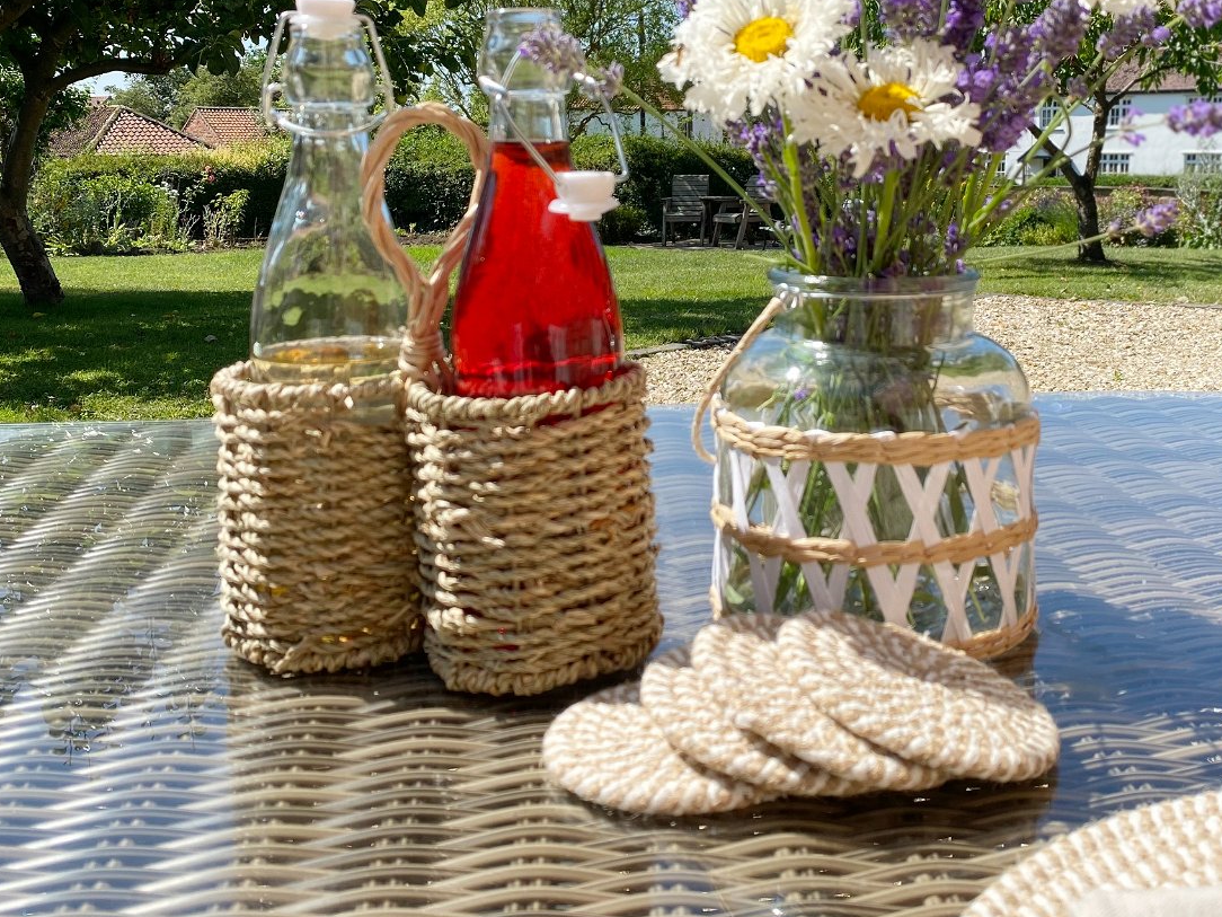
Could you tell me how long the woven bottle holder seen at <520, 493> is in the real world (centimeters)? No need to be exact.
Looks like 22 centimeters.
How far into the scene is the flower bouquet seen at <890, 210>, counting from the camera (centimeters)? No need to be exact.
Around 56 centimeters.
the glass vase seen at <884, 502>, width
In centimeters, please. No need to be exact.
12 centimeters, roughly.
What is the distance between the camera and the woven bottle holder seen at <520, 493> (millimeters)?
Roughly 554 millimeters from the viewpoint.
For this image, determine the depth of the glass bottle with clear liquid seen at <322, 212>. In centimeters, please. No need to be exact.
It's 60 centimeters away.
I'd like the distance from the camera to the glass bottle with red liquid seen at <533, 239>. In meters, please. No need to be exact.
It's about 0.58 meters away.
